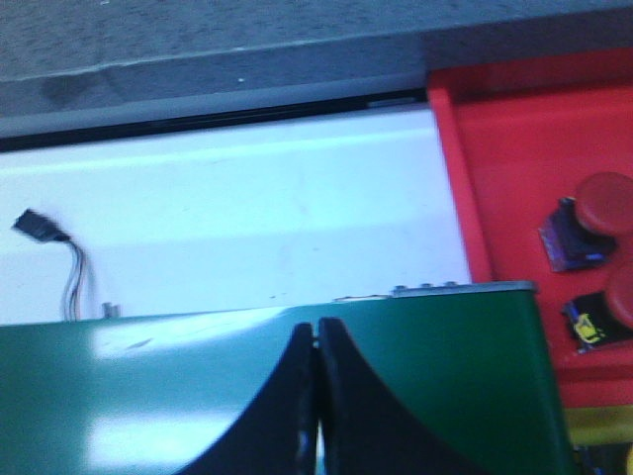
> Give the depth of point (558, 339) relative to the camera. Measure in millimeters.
around 315 mm
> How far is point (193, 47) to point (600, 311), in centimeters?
around 29.4 cm
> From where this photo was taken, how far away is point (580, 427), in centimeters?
around 27.4 cm
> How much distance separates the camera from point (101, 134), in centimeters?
around 41.7 cm
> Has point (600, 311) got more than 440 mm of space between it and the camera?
no
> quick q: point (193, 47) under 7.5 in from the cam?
no
